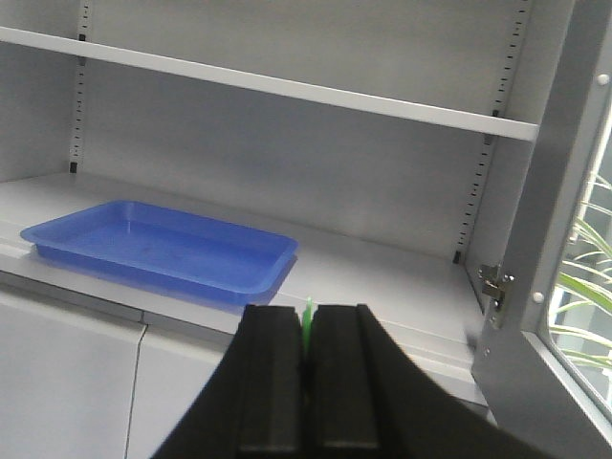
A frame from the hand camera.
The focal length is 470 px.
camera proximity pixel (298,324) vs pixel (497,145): pixel (298,324)
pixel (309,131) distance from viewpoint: 93 centimeters
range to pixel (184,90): 97 centimeters
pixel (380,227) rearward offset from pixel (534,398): 56 centimeters
